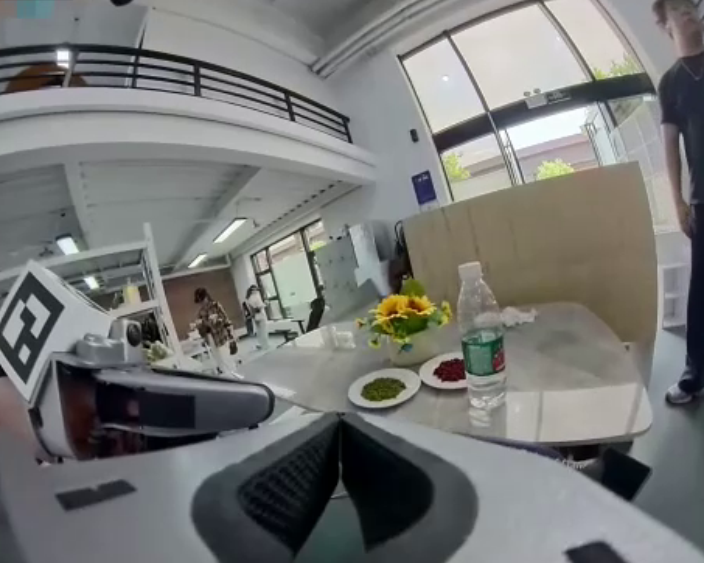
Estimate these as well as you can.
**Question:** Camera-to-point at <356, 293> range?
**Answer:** It's 13.0 ft away.

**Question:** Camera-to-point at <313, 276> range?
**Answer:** It's 17.1 ft away.

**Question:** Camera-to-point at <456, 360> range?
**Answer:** It's 1.6 ft away.

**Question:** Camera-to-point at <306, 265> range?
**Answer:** It's 17.3 ft away.

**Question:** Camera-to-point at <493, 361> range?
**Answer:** It's 1.0 ft away.

